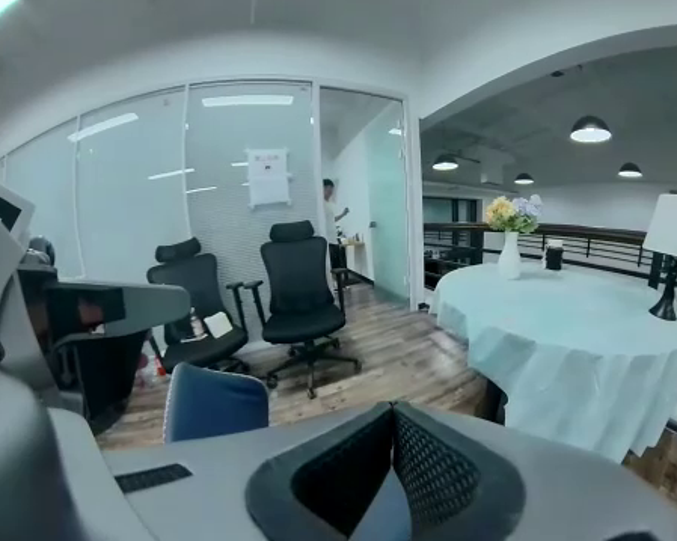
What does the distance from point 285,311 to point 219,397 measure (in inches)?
53.19

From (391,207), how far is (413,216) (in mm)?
384

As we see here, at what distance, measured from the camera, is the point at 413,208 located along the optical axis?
7.581 feet

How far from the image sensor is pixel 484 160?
438.2 centimetres

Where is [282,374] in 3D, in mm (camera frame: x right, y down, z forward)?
(-444, 769, 1649)

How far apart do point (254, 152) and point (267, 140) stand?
0.154m

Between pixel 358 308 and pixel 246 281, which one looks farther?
pixel 358 308

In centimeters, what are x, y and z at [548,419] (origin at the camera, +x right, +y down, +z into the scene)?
(48.3, 36.4, 32.8)

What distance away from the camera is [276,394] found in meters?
1.429

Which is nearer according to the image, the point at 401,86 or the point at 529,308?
the point at 529,308

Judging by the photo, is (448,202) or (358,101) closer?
(358,101)

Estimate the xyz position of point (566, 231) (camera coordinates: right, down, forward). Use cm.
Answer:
(138.3, -28.3, 96.3)

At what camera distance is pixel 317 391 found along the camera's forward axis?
1405 mm

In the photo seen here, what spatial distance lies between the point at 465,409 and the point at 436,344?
75.2 cm

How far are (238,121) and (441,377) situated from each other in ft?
8.286

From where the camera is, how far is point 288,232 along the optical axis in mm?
1859

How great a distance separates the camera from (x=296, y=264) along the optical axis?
70.89 inches

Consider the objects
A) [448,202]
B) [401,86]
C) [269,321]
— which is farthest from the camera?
[448,202]

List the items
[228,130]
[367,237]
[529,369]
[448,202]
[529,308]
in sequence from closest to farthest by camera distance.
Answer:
[529,369] < [529,308] < [228,130] < [367,237] < [448,202]

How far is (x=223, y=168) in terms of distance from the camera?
178.7 centimetres

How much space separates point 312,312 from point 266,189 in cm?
109.5

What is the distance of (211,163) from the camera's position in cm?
175.4

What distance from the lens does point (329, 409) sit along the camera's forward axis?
122.2cm
